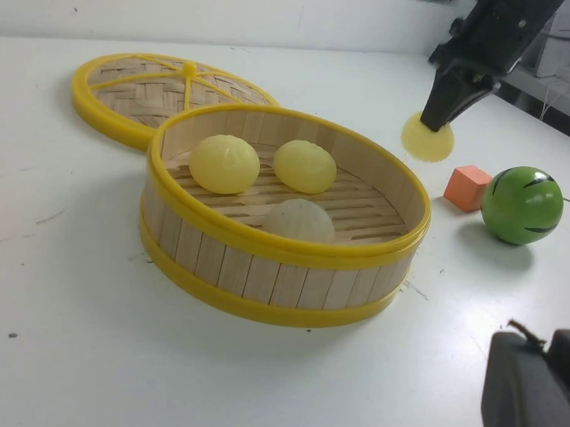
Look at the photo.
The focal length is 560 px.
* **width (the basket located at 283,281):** 194 mm
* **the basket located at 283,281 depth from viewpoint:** 364 mm
